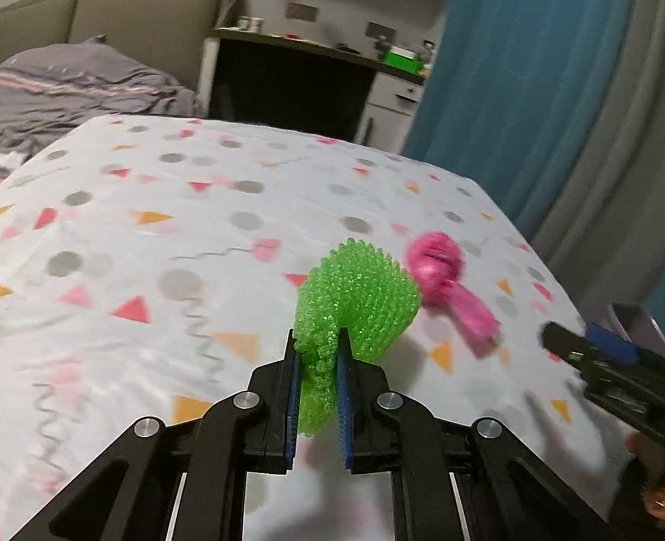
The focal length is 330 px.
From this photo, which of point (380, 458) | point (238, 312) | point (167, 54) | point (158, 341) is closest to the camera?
point (380, 458)

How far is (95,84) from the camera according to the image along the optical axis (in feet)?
3.022

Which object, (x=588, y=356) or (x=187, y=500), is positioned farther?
(x=588, y=356)

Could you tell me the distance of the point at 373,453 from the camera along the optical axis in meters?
0.064

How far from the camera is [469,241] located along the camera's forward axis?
40.6 centimetres

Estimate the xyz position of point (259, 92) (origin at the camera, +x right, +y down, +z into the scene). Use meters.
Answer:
(-0.351, -0.871, 1.389)

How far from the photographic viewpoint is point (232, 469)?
53 mm

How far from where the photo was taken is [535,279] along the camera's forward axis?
0.385m

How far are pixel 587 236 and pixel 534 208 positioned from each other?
0.153 metres

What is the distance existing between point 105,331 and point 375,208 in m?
0.323

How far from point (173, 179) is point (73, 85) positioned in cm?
125.7

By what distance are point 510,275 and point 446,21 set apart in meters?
1.209

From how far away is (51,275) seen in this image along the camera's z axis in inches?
7.10

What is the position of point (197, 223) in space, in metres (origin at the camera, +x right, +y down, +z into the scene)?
(-0.124, -0.043, 0.278)

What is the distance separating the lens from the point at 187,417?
15.0 centimetres

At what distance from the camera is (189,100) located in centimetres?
109.5

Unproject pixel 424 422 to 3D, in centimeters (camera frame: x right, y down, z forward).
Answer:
(2.2, 3.6, 6.8)

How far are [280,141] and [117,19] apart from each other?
1513mm

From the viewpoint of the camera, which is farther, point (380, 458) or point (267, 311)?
point (267, 311)

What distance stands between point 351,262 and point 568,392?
26.3 centimetres

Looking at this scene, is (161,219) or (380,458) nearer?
(380,458)

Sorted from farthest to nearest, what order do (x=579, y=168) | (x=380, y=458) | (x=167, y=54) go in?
(x=167, y=54)
(x=579, y=168)
(x=380, y=458)

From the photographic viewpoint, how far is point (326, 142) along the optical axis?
54.5cm
